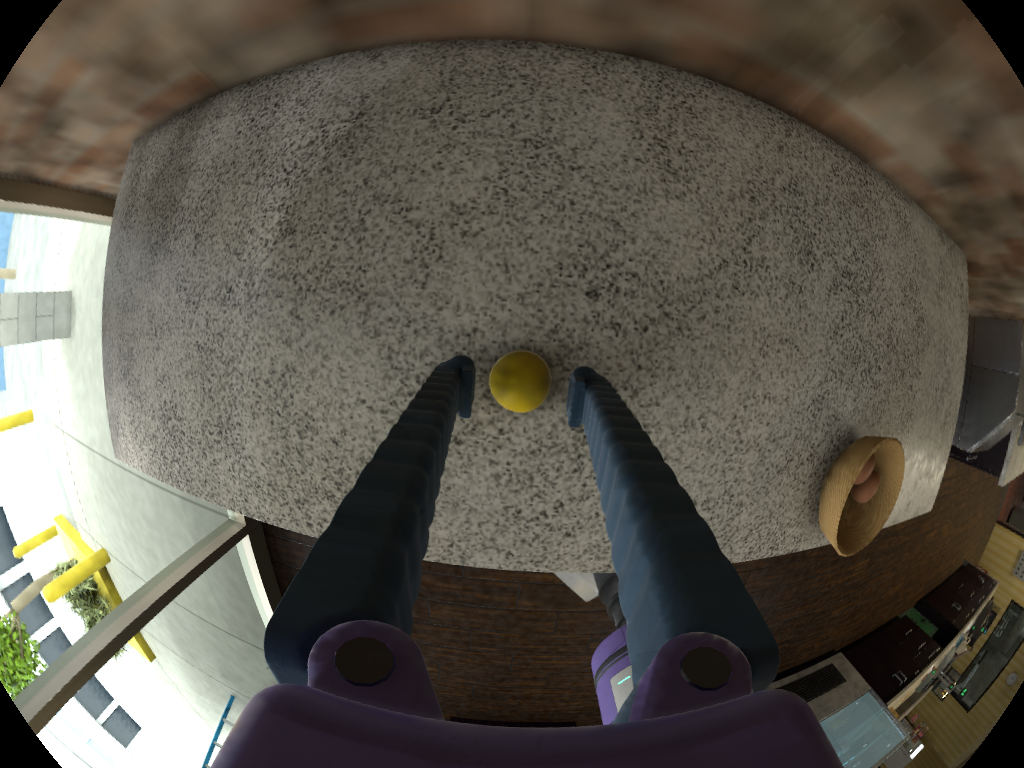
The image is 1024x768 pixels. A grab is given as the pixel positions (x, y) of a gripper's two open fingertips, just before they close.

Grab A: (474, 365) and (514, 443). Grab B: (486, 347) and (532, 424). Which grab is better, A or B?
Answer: B

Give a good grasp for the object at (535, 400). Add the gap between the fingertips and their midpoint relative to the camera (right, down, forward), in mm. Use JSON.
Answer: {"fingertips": [[479, 382], [560, 377]], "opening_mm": 76, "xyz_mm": [7, -3, 331]}

